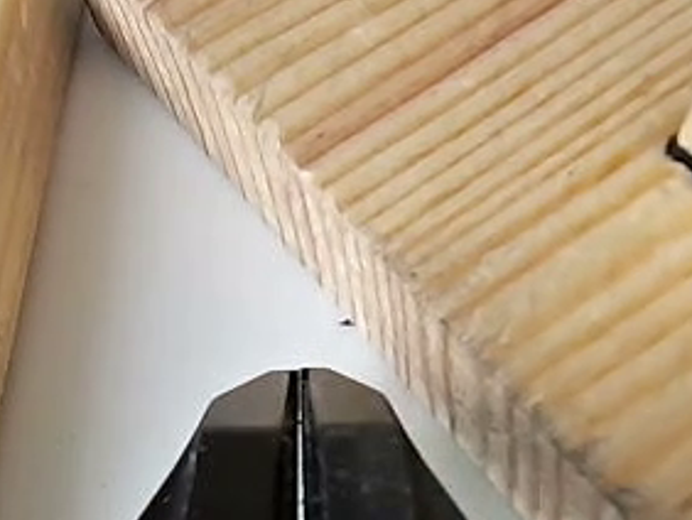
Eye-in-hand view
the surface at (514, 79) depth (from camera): 10.4 cm
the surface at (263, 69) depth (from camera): 11.0 cm
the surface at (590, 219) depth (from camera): 8.9 cm
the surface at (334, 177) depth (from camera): 9.7 cm
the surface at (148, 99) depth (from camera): 14.2 cm
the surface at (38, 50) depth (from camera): 13.6 cm
